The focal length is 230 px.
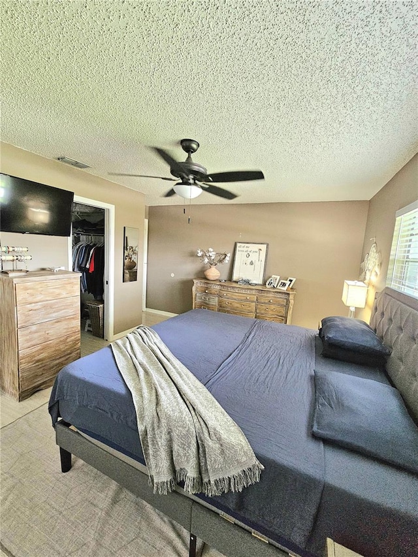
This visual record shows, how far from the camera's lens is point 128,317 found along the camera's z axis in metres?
4.16

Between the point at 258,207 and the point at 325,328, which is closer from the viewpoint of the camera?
the point at 325,328

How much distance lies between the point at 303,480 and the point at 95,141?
9.35 ft

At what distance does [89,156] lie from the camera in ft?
8.27

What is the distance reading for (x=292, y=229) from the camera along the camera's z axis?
13.5 feet

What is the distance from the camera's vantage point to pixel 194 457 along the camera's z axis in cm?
107

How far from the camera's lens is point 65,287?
258 cm

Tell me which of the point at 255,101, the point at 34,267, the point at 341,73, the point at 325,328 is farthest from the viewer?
the point at 34,267

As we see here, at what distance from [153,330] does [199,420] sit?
1.34 m

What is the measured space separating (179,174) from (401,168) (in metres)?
2.21

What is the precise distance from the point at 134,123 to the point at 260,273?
10.6 feet

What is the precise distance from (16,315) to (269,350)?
2.42 m

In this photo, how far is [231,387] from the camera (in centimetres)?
149

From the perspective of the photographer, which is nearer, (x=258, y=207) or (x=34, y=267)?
(x=34, y=267)

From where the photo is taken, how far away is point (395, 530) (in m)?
0.79

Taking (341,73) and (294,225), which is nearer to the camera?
(341,73)

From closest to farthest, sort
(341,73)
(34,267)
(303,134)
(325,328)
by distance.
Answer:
(341,73) < (303,134) < (325,328) < (34,267)

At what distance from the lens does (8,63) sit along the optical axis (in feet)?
4.03

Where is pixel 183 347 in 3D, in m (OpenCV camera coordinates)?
(-0.23, 0.63, 2.04)

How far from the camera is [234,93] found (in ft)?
4.48

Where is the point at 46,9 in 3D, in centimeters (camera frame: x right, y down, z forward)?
(-69, -113, 95)

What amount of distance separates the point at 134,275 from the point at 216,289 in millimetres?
1559

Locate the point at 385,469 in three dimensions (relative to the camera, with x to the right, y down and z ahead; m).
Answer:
(0.73, 0.79, 0.93)
